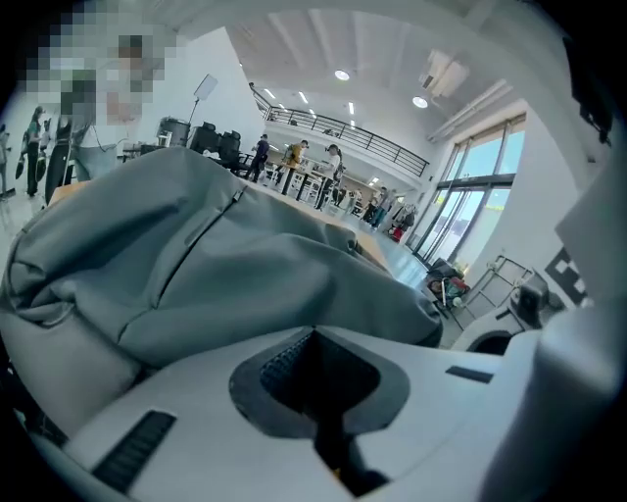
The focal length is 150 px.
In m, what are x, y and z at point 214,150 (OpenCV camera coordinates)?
(-2.096, -2.201, 2.452)

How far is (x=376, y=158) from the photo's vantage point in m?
4.945

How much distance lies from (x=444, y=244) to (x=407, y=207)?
2260 millimetres

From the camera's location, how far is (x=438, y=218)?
3.521m

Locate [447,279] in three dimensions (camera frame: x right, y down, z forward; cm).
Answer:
(203.4, 41.1, 173.0)

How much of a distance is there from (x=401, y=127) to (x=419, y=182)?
2.369m

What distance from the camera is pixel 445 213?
328.5 cm

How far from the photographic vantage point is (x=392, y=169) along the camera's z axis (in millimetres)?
4964

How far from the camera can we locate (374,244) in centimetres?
75.9

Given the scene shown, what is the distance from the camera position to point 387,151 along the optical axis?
189.86 inches

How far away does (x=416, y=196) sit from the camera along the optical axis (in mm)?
4791

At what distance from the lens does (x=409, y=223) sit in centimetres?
449.2

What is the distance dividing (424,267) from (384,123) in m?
5.665

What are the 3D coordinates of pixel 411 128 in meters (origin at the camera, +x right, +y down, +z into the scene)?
(4.015, -4.954, 4.162)

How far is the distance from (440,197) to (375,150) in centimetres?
303.9

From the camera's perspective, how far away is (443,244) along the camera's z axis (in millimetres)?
2982

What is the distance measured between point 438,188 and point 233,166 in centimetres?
617.8
